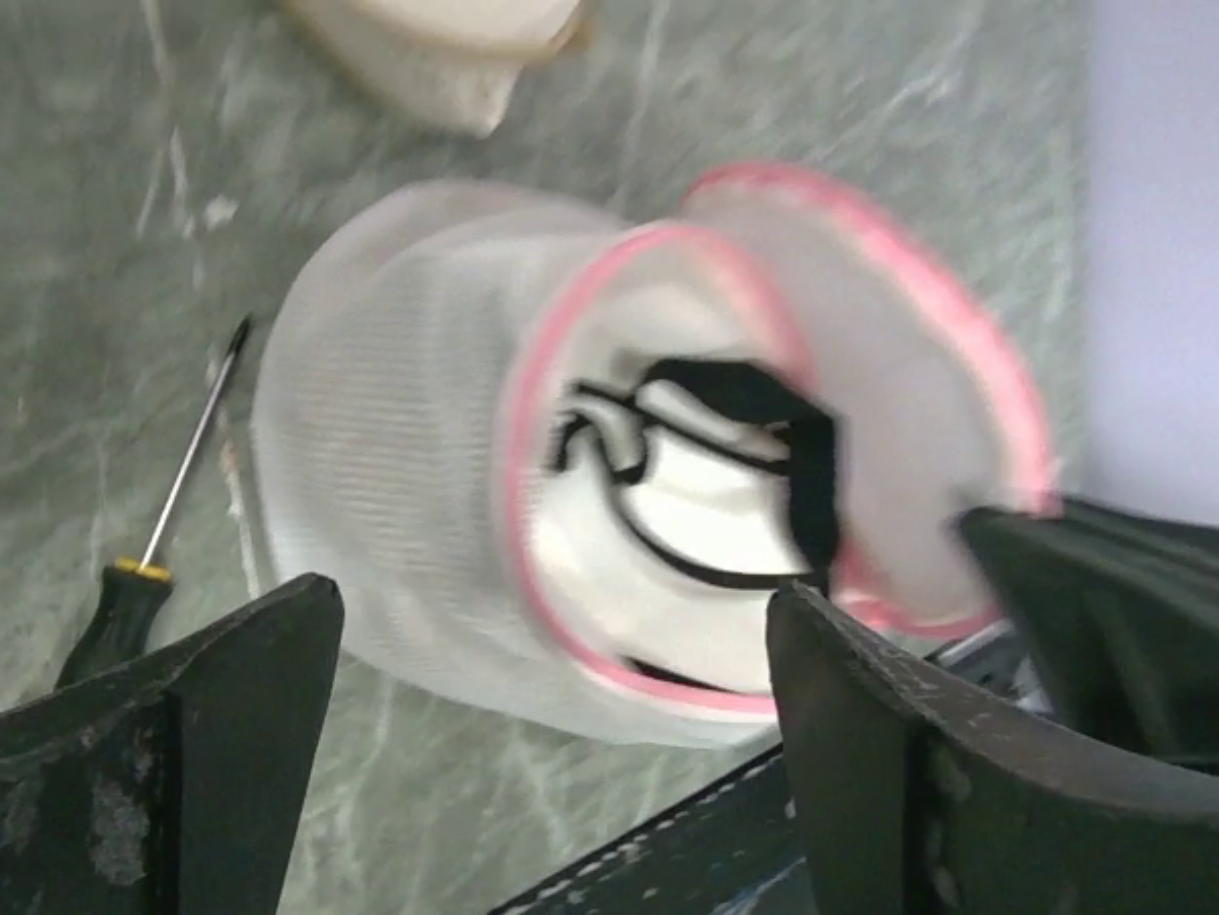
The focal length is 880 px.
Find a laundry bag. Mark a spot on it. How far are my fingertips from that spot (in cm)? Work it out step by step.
Where the fingertips would meet: pixel (549, 595), depth ≈ 14.9 cm
Laundry bag: pixel (609, 425), depth ≈ 25.5 cm
Forward = object depth - fingertip depth = 25.5 - 14.9 = 10.6 cm
Right of the fingertips ≈ 1.3 cm
Down from the fingertips ≈ -3.7 cm
Distance = sqrt(forward^2 + right^2 + down^2) = sqrt(10.6^2 + 1.3^2 + (-3.7)^2) = 11.3 cm
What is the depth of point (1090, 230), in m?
0.615
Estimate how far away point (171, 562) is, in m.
0.247
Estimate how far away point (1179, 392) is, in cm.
63.2
